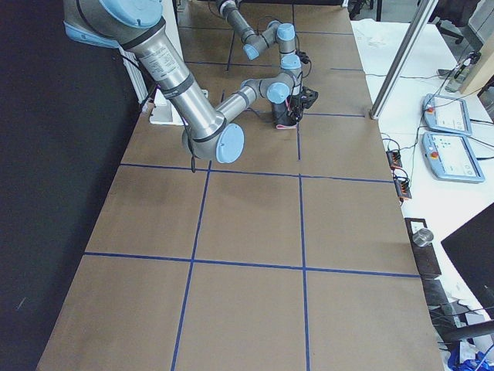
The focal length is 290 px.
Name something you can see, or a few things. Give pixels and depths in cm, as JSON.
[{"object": "metal cup", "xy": [421, 238], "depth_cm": 108.2}, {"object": "aluminium frame post", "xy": [424, 15], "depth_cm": 101.6}, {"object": "black tray", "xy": [425, 256], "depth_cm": 107.1}, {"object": "black monitor", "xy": [470, 248], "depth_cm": 88.0}]
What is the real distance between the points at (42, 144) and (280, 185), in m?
0.857
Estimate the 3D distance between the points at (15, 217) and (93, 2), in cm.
63.2
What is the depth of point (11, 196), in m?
0.791
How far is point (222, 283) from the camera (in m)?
0.980
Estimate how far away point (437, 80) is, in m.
1.799
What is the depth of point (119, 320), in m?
0.912
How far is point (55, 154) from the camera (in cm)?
96.2
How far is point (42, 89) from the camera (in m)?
0.867
